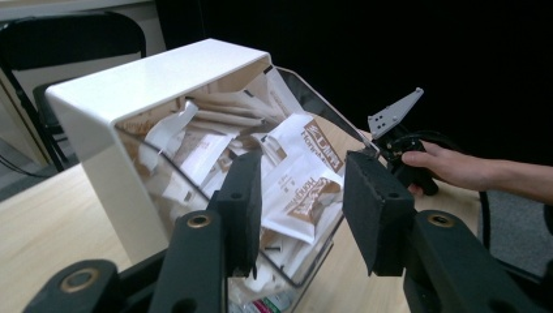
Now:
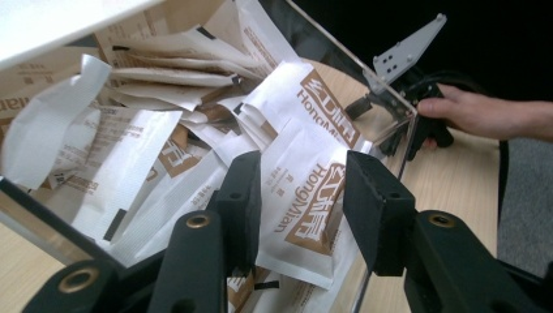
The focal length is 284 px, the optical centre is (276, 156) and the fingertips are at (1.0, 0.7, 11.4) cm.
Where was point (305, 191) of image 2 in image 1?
[301, 192]
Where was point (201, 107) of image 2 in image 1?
[239, 137]
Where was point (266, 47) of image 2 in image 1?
[283, 103]
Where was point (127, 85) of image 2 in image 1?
[195, 120]
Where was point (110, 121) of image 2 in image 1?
[187, 139]
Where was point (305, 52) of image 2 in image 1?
[309, 108]
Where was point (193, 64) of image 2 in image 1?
[236, 111]
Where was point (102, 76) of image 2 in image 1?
[193, 112]
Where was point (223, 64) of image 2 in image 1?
[255, 112]
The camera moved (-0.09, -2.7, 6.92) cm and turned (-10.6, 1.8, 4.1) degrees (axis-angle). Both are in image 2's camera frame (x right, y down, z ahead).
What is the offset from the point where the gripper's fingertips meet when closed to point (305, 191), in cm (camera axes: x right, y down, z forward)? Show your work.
In image 1: (301, 192)
Lens distortion: small
Corrected for the turn = (301, 192) rotated by (10.6, -1.8, -4.1) degrees = (293, 138)
Parallax in y = 138 − 191 = -53 px
Pixels from centre = 138 − 156 = -18 px
Depth = (focal length × move down − pixels from centre × move ahead) ÷ parallax = (284 × (-2.7) − (-18) × 6.92) ÷ (-53) = (-766.8 − (-124.56)) ÷ (-53) = -642.24 ÷ (-53) = 12.1 cm
Right of the camera = (x − centre x) × depth ÷ focal length = (305 − 276) × 12.1 ÷ 284 = 1.2 cm
Down from the camera = (y − centre y) × depth ÷ focal length = (191 − 156) × 12.1 ÷ 284 = 1.5 cm
Offset = (right, down, depth) − fingertips = (1.2, 1.5, 12.1) − (1.0, 0.7, 11.4) = (0.2, 0.8, 0.7) cm
Between the fingers? yes
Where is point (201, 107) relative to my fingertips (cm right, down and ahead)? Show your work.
In image 1: (239, 137)
Lens distortion: small
Corrected for the turn = (239, 137) rotated by (10.6, -1.8, -4.1) degrees = (225, 86)
Parallax in x = 225 − 201 = 24 px
Pixels from centre = 225 − 276 = -51 px
Depth = (focal length × move right − pixels from centre × move ahead) ÷ parallax = (284 × (-0.09) − (-51) × 6.92) ÷ 24 = (-25.56 − (-352.92)) ÷ 24 = 327.36 ÷ 24 = 13.6 cm
Right of the camera = (x − centre x) × depth ÷ focal length = (201 − 276) × 13.6 ÷ 284 = -3.6 cm
Down from the camera = (y − centre y) × depth ÷ focal length = (107 − 156) × 13.6 ÷ 284 = -2.3 cm
Offset = (right, down, depth) − fingertips = (-3.6, -2.3, 13.6) − (1.0, 0.7, 11.4) = (-4.6, -3.0, 2.2) cm
Between the fingers? no
